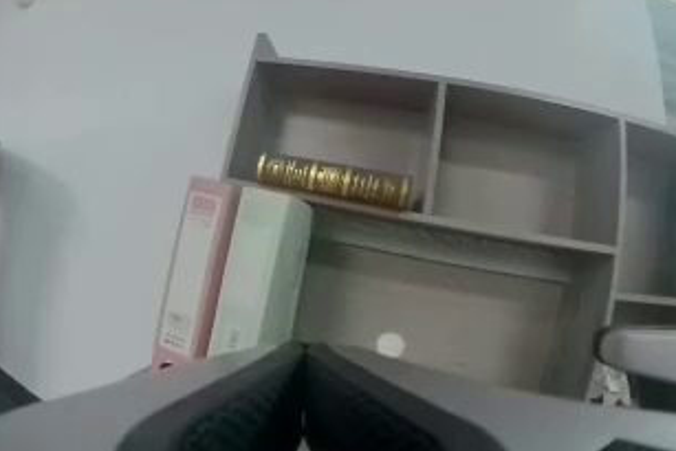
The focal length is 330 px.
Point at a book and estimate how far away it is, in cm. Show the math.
Pixel: (338, 181)
Edges: (256, 165), (409, 195)
Size in pixels = √((409 − 256)² + (195 − 165)²) = 156 px
True size ≈ 21.8 cm
Distance = focal length × true size ÷ size in pixels = 330 × 21.8 ÷ 156 = 46.1 cm
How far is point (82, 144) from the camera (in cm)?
77.0
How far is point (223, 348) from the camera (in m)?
0.339
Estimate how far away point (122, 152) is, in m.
0.735
